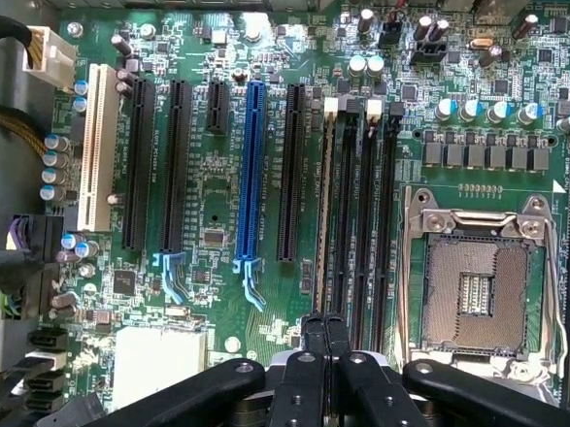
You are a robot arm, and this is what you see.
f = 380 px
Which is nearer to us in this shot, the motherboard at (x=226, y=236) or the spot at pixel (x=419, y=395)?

the spot at pixel (x=419, y=395)

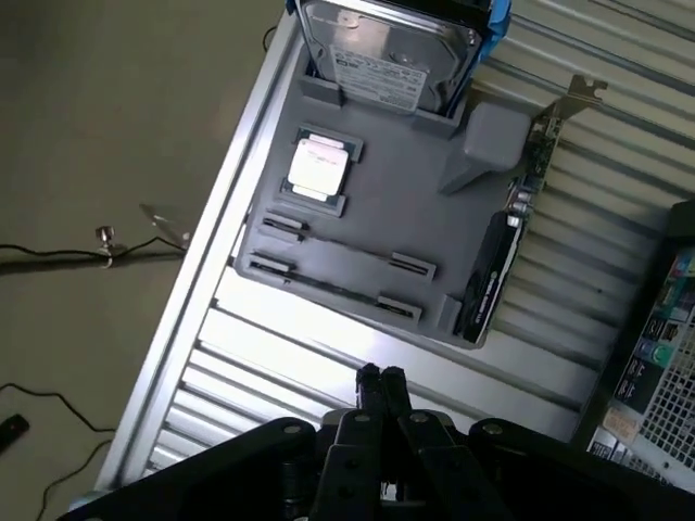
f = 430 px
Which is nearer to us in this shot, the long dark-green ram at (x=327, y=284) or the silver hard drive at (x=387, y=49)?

the silver hard drive

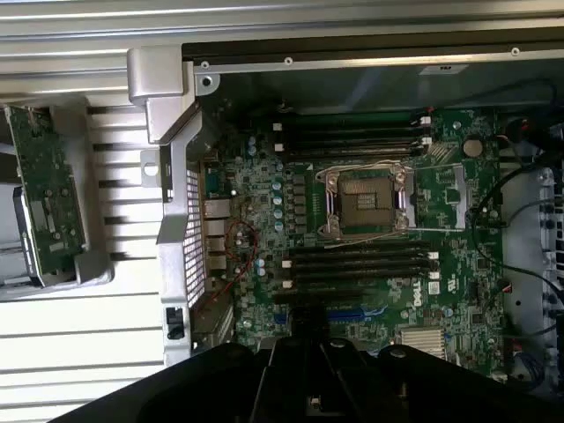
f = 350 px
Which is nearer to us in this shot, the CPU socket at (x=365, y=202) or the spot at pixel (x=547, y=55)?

the spot at pixel (x=547, y=55)

